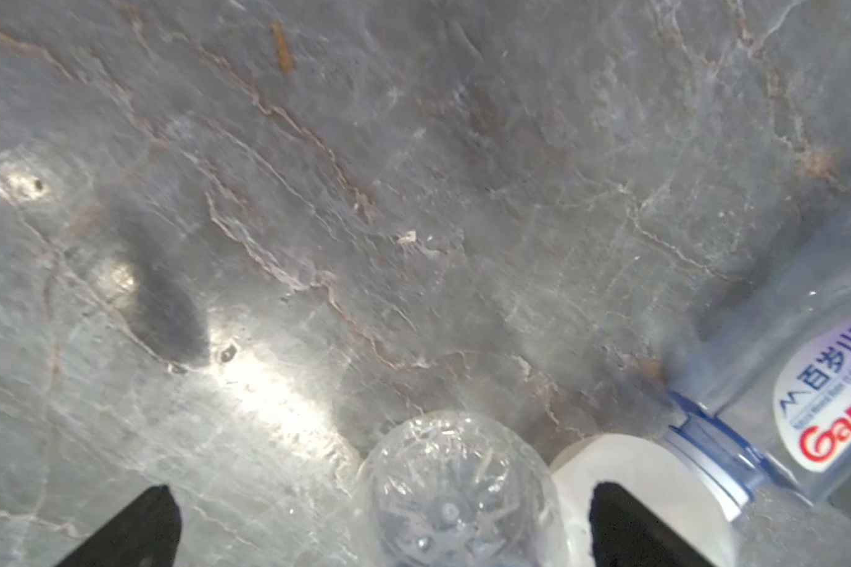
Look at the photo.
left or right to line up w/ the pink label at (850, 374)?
Right.
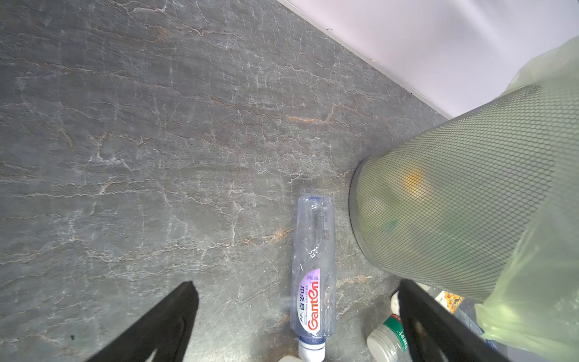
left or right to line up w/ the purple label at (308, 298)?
Right.
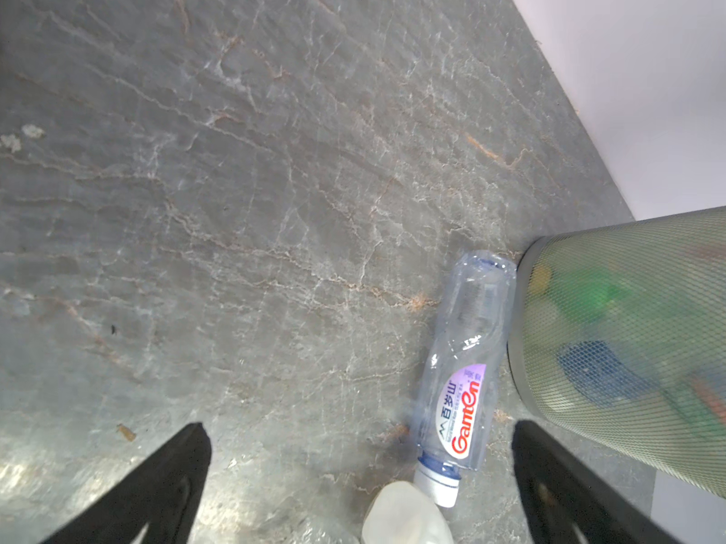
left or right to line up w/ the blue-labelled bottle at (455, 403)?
Right.
